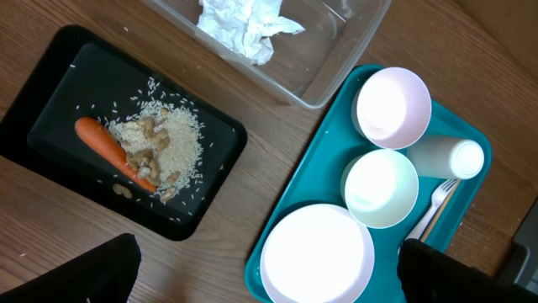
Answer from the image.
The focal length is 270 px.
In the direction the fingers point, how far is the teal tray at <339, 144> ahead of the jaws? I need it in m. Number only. 0.33
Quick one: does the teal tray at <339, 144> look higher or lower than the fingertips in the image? higher
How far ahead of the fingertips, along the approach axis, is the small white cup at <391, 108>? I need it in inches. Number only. 14
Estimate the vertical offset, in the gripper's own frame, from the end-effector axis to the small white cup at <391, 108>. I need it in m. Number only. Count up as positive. -0.06
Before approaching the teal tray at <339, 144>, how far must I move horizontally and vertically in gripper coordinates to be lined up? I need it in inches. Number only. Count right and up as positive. (+4, -4)
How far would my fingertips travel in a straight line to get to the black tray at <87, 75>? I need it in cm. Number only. 40
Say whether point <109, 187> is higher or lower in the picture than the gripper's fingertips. higher
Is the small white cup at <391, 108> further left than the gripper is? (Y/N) N
